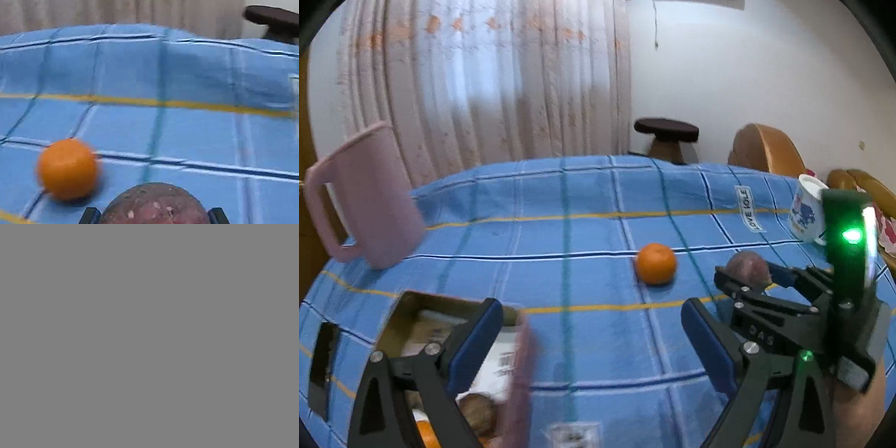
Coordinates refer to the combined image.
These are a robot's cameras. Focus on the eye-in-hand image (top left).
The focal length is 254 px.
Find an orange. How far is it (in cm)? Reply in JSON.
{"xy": [68, 168], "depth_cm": 16.3}
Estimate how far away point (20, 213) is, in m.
0.166
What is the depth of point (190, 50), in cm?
25.0
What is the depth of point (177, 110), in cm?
25.0
